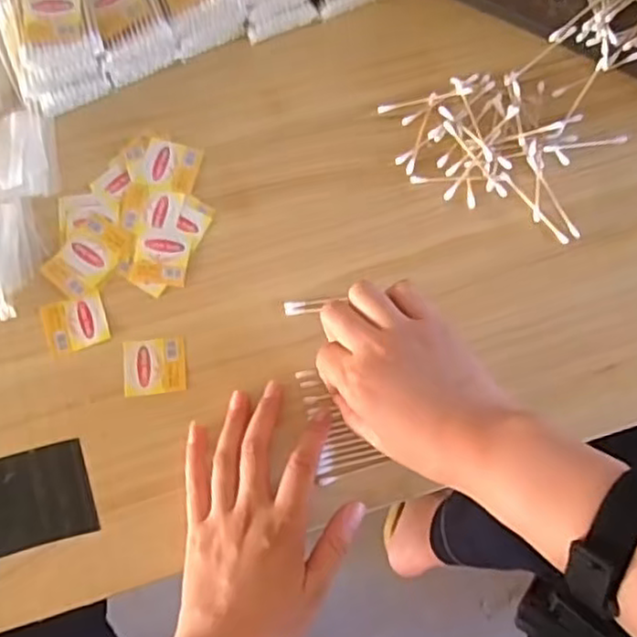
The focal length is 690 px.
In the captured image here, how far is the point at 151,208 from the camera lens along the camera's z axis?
0.510 m

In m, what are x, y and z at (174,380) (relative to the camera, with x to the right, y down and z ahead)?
(-0.101, 0.043, 0.483)

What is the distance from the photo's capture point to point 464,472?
375 mm

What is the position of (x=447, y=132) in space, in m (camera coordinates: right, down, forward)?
(0.098, -0.142, 0.517)

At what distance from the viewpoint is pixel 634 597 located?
0.310 meters

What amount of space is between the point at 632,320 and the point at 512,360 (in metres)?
0.093

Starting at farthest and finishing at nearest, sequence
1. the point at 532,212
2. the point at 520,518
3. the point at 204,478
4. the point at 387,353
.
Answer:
the point at 532,212 > the point at 204,478 > the point at 387,353 > the point at 520,518

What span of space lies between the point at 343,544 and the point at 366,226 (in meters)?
0.220

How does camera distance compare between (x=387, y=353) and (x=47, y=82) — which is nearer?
(x=387, y=353)

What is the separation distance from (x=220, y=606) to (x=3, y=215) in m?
0.311

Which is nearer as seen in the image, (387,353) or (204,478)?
(387,353)

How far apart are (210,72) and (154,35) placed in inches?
2.33

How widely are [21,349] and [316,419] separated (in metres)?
0.215

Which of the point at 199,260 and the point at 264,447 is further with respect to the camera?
the point at 199,260

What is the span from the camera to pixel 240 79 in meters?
0.537

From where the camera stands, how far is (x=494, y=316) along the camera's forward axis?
0.483 meters

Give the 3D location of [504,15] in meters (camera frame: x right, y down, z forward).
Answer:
(0.149, -0.244, 0.545)

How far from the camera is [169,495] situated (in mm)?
460

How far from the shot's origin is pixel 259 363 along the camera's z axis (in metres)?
0.483

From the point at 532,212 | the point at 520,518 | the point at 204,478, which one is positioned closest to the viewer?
the point at 520,518

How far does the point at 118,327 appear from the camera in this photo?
493 millimetres

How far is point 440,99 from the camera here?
0.526m

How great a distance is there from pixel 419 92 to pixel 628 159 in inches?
6.54
